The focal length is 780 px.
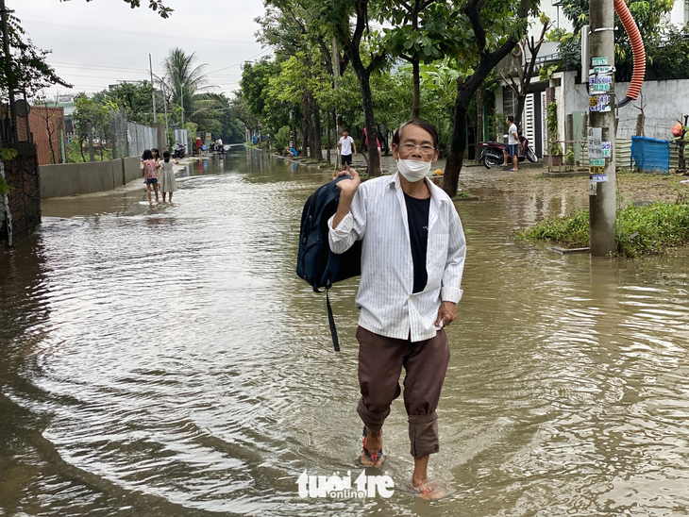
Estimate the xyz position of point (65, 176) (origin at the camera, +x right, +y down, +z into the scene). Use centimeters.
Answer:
(-797, -233, 2222)

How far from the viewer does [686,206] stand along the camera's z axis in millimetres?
10086

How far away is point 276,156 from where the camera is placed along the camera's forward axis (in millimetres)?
63250

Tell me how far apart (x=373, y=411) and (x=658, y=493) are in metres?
1.32

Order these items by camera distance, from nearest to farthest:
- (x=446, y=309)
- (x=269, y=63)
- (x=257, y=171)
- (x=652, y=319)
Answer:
1. (x=446, y=309)
2. (x=652, y=319)
3. (x=257, y=171)
4. (x=269, y=63)

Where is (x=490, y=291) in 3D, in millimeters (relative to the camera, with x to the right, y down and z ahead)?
(1459, 326, 7781)

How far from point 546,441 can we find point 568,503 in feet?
2.17

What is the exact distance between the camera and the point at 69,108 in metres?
63.5

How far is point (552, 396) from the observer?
4.73 m

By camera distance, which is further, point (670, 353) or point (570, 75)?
point (570, 75)

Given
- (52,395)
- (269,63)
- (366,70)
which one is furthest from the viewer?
(269,63)

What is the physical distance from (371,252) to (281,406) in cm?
159

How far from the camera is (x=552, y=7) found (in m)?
30.5

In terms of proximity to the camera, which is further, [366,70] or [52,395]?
[366,70]

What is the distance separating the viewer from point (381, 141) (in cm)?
4275

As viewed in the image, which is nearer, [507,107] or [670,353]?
[670,353]

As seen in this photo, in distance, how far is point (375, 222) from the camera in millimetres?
3555

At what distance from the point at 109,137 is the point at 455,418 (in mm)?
24570

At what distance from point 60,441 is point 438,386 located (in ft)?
7.18

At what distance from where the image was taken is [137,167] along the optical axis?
32219 millimetres

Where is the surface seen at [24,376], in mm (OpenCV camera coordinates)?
(-2280, 843, 5535)

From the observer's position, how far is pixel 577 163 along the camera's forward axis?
22234mm

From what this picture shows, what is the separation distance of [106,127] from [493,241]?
18.8 m
